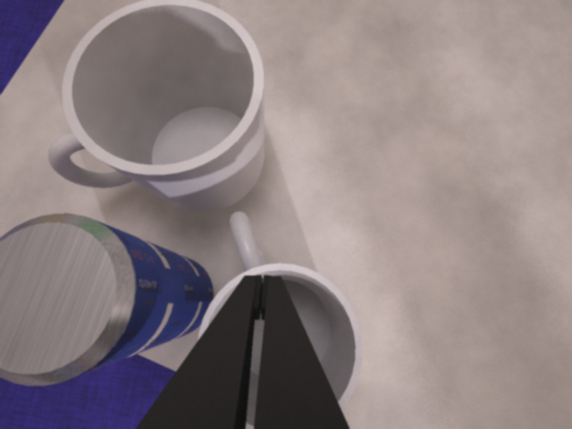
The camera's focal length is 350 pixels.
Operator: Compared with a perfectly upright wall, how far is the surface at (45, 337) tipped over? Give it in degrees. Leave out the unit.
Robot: 90
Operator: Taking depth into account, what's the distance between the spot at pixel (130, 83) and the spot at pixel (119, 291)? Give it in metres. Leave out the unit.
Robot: 0.154
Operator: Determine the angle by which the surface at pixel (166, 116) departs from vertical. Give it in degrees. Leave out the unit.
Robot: 5
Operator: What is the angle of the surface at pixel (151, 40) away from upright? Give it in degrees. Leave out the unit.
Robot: 3
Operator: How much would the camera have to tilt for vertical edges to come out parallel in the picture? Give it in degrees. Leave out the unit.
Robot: 77
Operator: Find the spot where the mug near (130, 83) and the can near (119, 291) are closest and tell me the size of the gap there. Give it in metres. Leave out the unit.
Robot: 0.028
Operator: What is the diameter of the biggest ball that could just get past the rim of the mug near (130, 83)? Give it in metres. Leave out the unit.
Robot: 0.089
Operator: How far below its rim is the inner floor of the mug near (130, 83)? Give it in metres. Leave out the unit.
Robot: 0.090
